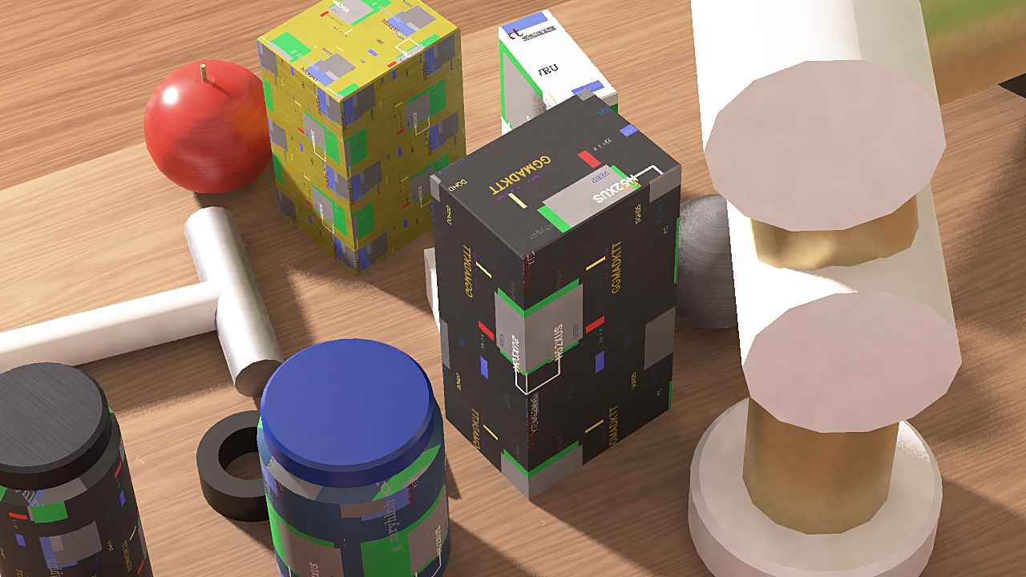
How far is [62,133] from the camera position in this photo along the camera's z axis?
7.880 ft

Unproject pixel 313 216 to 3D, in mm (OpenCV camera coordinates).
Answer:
(-102, -37, 1206)

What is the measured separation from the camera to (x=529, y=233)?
99.2 cm

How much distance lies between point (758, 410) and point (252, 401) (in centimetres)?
27.1

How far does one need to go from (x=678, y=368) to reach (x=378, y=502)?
0.725 feet

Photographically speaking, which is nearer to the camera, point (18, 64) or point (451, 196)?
point (451, 196)

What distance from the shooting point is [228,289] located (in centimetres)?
116.5

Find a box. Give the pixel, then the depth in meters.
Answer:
[362,121], 1.135 meters

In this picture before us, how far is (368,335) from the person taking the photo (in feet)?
3.865

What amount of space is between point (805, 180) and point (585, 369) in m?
0.232

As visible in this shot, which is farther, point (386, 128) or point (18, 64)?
point (18, 64)

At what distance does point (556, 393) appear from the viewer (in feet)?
3.491

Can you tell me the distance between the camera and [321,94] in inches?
44.27

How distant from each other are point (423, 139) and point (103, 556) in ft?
0.979

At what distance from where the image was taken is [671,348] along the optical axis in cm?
110.7

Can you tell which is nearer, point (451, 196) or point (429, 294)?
point (451, 196)

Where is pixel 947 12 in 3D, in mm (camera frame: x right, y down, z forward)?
(163, -104, 881)

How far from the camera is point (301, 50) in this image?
3.739 feet
